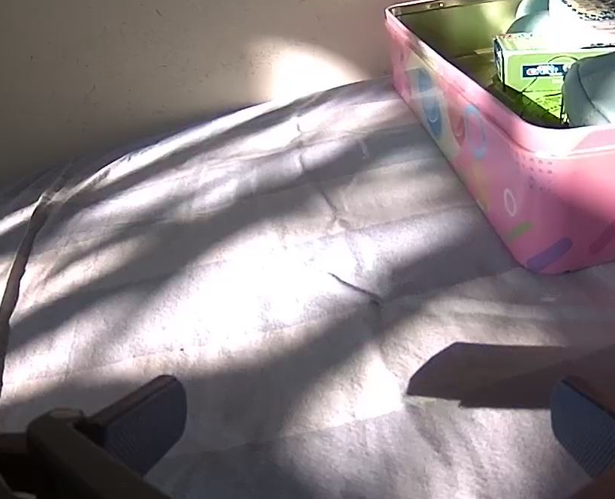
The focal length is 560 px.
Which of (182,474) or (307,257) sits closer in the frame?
(182,474)

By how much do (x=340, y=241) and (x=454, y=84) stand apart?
10.5cm

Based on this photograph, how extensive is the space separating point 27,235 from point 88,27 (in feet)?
0.65

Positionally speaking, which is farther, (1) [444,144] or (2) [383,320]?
(1) [444,144]

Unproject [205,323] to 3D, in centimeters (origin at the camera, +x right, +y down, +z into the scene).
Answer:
(-5.0, 3.6, 26.9)

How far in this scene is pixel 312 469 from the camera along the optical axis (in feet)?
0.63

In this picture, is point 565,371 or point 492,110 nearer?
point 565,371

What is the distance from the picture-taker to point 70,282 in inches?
12.80

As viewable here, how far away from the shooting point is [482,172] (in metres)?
0.28

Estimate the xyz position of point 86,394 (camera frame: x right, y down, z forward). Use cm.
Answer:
(-10.6, 6.8, 24.6)

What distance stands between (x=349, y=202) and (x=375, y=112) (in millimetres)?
139

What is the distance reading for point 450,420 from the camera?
196mm

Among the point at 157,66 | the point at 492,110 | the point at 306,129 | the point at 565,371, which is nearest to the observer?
the point at 565,371

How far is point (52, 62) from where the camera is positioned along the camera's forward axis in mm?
463

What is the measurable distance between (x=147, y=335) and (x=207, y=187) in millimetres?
143

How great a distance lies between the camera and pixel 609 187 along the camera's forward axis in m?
0.21

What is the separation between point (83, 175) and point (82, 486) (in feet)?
1.39

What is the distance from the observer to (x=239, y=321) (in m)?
0.27

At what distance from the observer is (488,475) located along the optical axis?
173mm

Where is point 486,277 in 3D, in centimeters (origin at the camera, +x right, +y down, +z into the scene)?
(8.3, 1.3, 25.3)

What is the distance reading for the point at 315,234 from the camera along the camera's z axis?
31.1 cm

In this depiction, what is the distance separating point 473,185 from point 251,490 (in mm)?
200

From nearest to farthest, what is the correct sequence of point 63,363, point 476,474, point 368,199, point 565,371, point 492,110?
point 476,474
point 565,371
point 492,110
point 63,363
point 368,199
